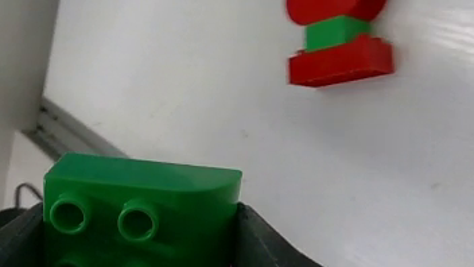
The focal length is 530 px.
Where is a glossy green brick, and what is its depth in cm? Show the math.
Location: (140, 231)
Edge pixels: (44, 221), (232, 241)
Size in the image = √((232 − 44)² + (241 − 221)²) = 189 px
Actual size ≈ 4.7 cm
Depth = focal length × actual size / size in the image = 530 × 4.7 / 189 = 13.2 cm
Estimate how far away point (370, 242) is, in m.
0.358
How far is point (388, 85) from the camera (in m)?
0.349
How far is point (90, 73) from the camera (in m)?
0.656
